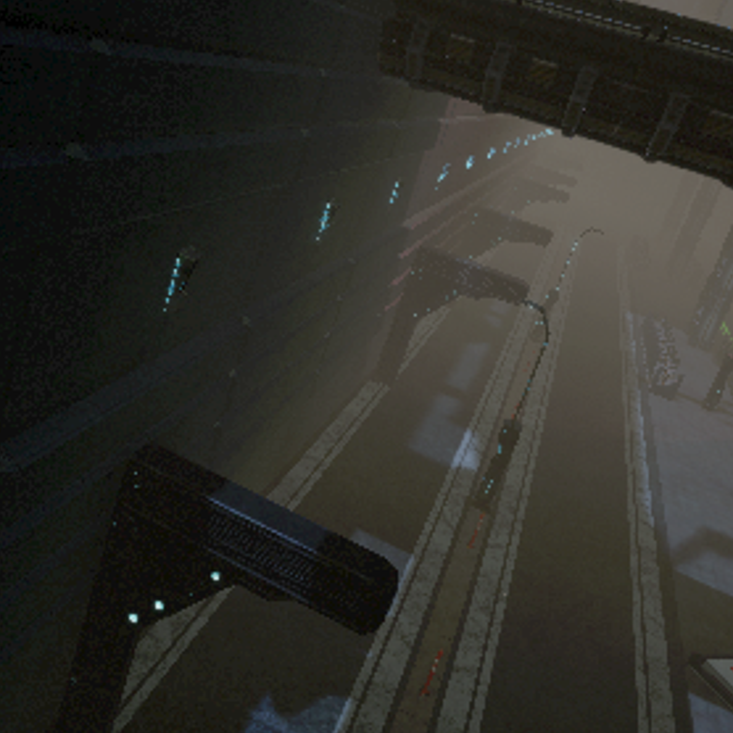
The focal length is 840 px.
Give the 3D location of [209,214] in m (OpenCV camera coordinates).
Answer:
(-2.04, -1.96, 10.48)

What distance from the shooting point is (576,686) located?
18293 millimetres

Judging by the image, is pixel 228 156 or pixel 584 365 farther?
pixel 584 365

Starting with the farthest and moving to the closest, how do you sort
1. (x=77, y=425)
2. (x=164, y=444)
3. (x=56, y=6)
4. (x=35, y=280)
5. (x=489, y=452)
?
(x=489, y=452)
(x=164, y=444)
(x=77, y=425)
(x=35, y=280)
(x=56, y=6)

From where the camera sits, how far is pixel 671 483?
1165 inches

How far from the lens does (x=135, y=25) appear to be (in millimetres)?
6690

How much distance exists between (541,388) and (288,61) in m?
24.8

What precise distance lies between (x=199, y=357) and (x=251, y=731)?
637cm

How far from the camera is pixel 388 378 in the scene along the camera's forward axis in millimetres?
28970

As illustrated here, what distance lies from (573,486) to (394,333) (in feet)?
23.2

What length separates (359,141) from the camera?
15163 millimetres

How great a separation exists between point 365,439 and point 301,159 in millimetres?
13402

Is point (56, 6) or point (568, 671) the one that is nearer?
point (56, 6)

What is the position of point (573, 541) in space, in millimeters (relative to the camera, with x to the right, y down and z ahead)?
(5205, 4380, 23675)

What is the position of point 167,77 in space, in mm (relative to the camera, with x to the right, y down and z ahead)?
(-1903, -2752, 7571)

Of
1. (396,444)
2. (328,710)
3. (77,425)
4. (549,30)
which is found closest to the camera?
(77,425)

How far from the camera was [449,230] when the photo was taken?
109 feet

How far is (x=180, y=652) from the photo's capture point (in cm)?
1506

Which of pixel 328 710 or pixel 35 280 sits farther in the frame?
pixel 328 710

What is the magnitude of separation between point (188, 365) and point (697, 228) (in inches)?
2397

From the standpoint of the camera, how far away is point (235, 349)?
13150mm

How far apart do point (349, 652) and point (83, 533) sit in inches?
300

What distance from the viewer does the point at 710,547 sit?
26.3 metres
